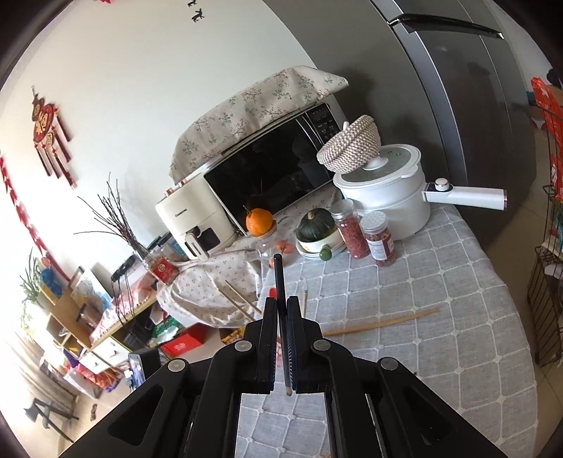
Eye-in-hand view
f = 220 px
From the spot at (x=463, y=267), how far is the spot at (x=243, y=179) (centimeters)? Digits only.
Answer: 62.5
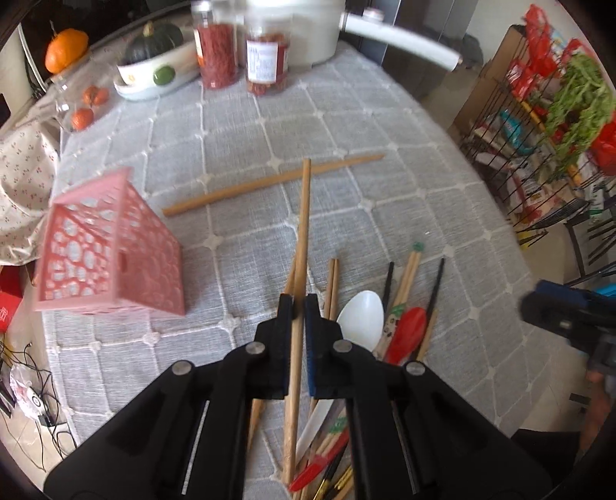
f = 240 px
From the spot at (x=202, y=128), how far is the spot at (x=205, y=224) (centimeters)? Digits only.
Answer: 13.3
